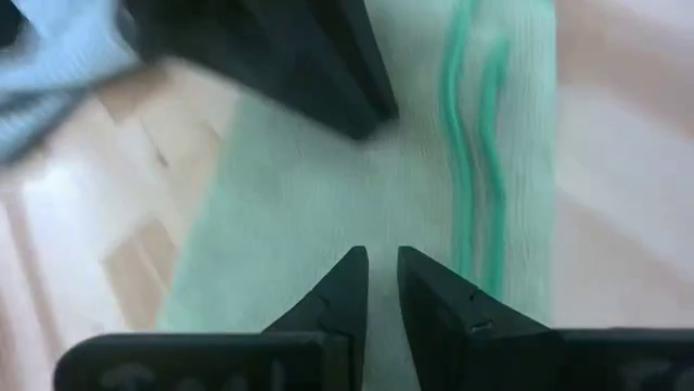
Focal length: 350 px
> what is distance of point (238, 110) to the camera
Roughly 197 mm.
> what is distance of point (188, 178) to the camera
Roughly 189 mm.
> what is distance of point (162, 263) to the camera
Roughly 174 mm.
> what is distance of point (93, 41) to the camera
Roughly 219 mm.
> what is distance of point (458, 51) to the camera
Roughly 162 mm.
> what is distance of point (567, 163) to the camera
Roughly 139 mm.
